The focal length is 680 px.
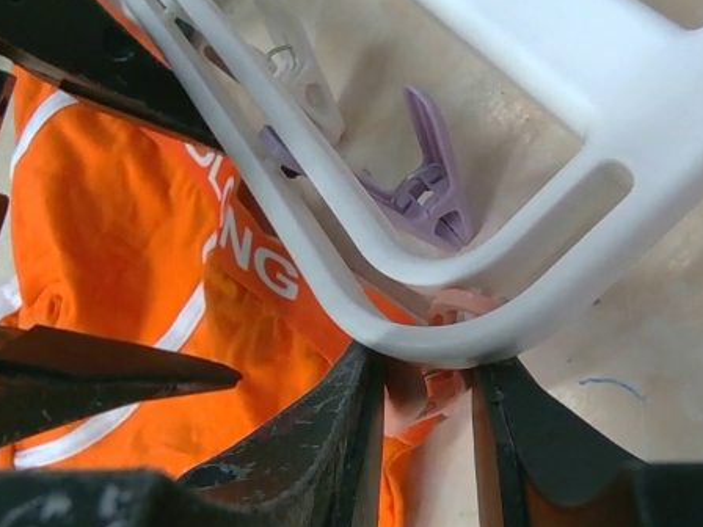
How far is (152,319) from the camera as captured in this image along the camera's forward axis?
295 millimetres

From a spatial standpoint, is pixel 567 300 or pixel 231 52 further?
pixel 231 52

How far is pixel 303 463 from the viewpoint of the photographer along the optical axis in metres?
0.08

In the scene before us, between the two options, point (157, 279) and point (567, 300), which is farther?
point (157, 279)

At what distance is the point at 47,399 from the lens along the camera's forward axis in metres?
0.18

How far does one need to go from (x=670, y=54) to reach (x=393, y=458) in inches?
6.14

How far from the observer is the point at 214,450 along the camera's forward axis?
0.870 ft

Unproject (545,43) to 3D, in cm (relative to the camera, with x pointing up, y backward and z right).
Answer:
(4.0, -12.0, 3.5)

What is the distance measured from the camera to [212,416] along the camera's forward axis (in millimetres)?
263

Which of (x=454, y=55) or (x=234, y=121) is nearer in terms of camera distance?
(x=234, y=121)

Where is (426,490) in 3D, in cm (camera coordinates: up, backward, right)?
(-7.2, -21.6, 2.4)

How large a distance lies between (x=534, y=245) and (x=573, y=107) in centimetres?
2.5

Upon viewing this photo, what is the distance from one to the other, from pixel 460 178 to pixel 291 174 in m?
0.07

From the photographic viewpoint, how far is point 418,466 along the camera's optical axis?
0.716 ft

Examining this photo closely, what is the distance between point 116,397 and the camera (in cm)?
19.8

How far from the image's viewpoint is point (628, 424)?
0.17 meters
